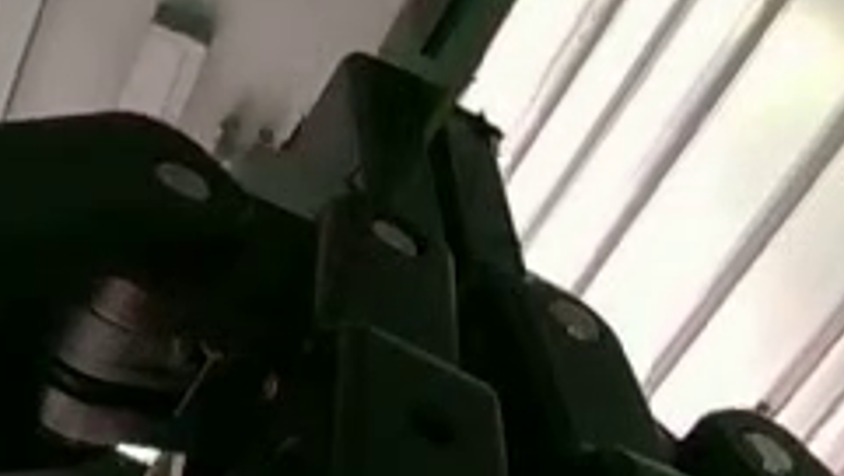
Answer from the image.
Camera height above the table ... 15 inches
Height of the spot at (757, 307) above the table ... 0 inches
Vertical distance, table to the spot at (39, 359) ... 11 inches
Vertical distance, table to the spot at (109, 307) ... 11 inches
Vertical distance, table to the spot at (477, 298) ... 10 inches
